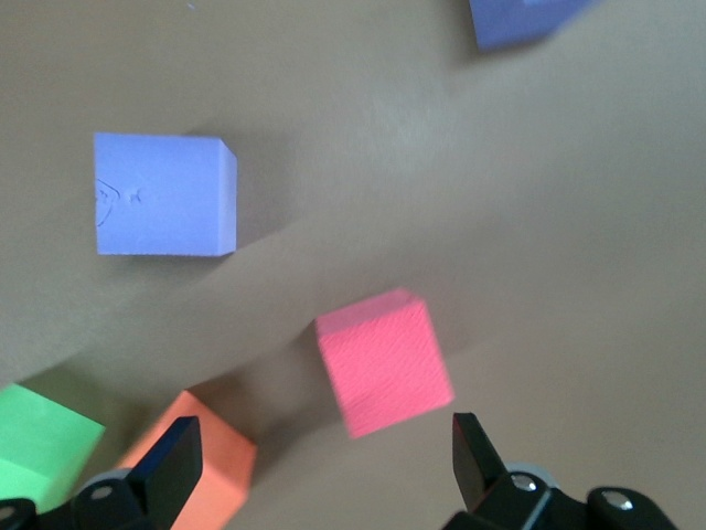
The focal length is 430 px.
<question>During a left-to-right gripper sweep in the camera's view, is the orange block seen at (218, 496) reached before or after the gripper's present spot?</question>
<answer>before</answer>
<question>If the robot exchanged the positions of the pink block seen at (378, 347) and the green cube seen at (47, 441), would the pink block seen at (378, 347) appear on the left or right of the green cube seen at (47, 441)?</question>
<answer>left</answer>
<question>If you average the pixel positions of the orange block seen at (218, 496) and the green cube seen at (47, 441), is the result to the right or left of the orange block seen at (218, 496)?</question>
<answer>left</answer>
